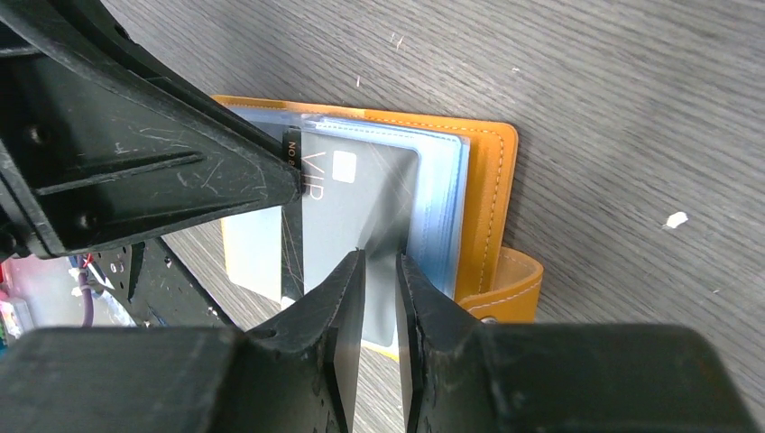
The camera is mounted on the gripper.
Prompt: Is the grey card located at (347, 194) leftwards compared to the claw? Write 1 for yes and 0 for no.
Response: 1

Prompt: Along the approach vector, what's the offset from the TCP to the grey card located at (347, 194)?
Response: For the fingertips to be even with the grey card located at (347, 194), the arm must advance 0.021m.

